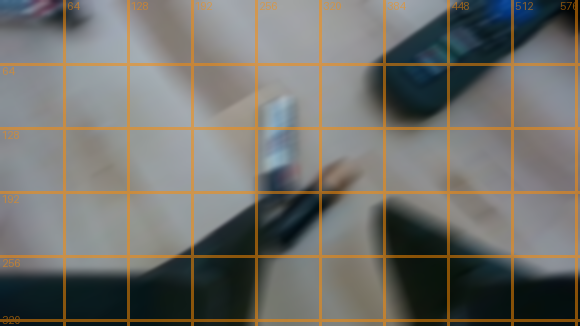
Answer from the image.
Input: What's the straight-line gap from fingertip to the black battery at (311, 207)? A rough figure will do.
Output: 0.02 m
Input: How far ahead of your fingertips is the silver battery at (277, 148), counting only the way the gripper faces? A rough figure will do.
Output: 0.04 m
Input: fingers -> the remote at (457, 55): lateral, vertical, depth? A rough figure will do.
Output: 0.07 m to the right, 0.06 m up, 0.06 m forward
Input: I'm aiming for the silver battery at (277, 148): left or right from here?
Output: Left
